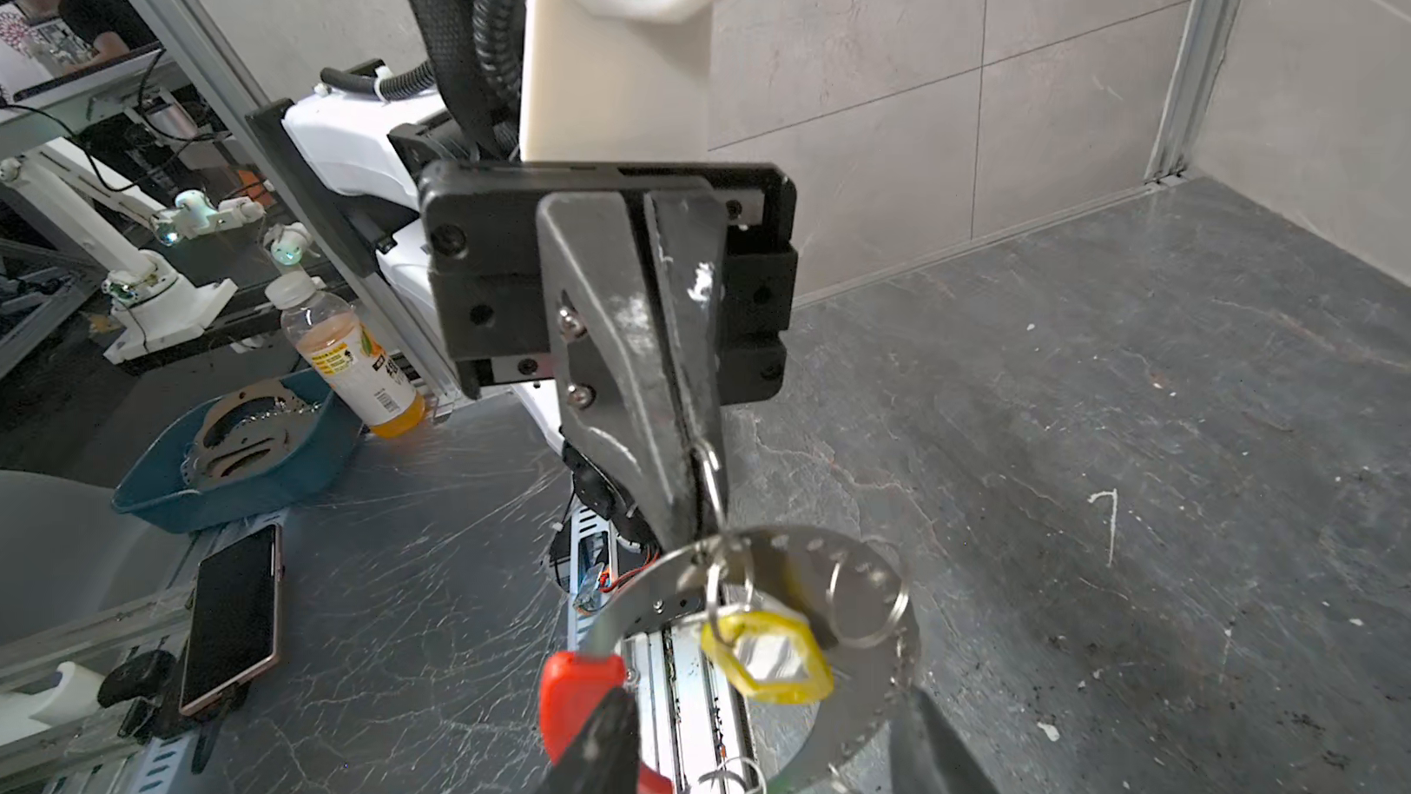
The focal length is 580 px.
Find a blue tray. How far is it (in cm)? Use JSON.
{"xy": [238, 453], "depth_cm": 69.4}
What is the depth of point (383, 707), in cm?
47.9
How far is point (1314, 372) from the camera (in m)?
0.52
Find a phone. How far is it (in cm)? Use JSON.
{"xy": [234, 620], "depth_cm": 53.7}
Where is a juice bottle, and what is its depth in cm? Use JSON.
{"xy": [351, 364], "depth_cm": 64.2}
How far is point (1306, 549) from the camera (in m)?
0.42
